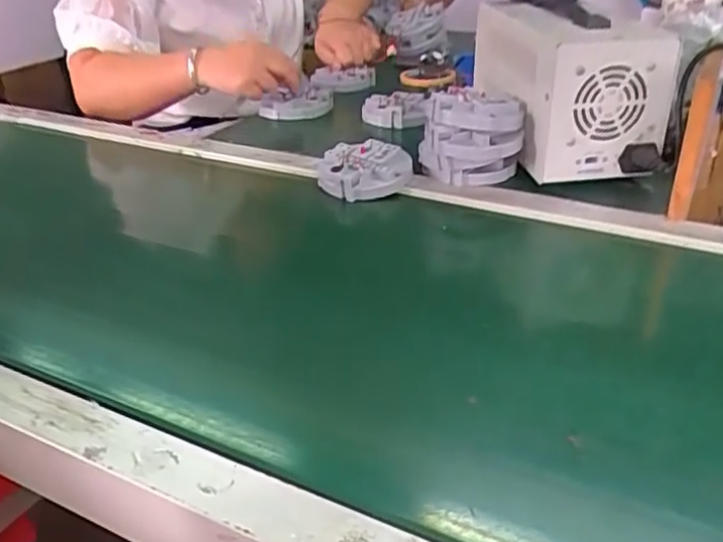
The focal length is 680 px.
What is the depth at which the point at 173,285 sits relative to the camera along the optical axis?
3.549 ft

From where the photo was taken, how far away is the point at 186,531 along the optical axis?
15.02 inches

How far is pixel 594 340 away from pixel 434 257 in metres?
0.23

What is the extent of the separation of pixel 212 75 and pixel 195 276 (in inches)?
12.15

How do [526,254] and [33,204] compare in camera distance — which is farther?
[33,204]

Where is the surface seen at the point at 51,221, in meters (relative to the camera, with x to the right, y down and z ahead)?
(-0.509, -0.082, 1.117)

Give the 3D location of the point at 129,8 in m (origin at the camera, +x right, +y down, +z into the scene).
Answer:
(-0.386, -0.438, 1.134)

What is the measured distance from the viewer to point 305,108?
1.06m

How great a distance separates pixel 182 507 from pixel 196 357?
0.82 meters

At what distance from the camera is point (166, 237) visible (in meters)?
1.09

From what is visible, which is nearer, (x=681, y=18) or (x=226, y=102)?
(x=681, y=18)

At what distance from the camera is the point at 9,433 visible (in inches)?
17.03

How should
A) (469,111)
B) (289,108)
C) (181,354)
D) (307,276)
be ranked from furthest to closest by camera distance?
(181,354) → (289,108) → (307,276) → (469,111)

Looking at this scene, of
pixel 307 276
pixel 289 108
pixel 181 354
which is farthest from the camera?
pixel 181 354

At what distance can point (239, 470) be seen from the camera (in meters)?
0.39

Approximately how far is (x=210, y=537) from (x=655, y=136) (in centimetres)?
58.7

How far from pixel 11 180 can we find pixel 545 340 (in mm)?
880

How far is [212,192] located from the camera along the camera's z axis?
958 millimetres

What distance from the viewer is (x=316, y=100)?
1.03 meters

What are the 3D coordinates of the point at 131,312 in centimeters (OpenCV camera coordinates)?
(-39.1, 7.1, 115.6)

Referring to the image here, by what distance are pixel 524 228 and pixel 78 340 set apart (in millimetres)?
834

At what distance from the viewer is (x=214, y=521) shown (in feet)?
1.19

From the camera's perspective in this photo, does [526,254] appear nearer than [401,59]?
Yes
